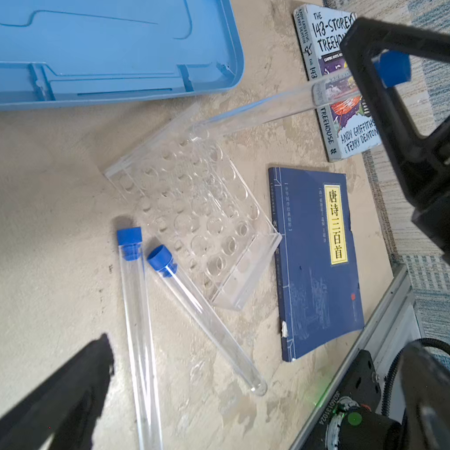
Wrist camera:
To slide the blue lid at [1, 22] toward the centre of the photo, which side of it should you push on, right or left? Answer in JSON.
Answer: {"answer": "left"}
To crop the blue lid out of the photo while keeping the blue book, which edge should you trim from: bottom or top? Answer in JSON.
Answer: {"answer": "top"}
If the gripper must avoid moving toward the blue lid, should it shift left or right in the camera image? Answer in JSON.
Answer: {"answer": "right"}
To put the blue book on the opposite side of the blue-capped test tube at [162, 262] in the camera's view, should it be moved right or left? Answer in JSON.
Answer: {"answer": "left"}
Suppose the photo is turned upside down. Does the blue-capped test tube end up nearer the top than the blue lid? Answer in JSON.
Answer: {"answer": "yes"}
Would pulling the blue book to the right bring it closer to the centre of the photo? Answer in JSON.
Answer: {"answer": "no"}
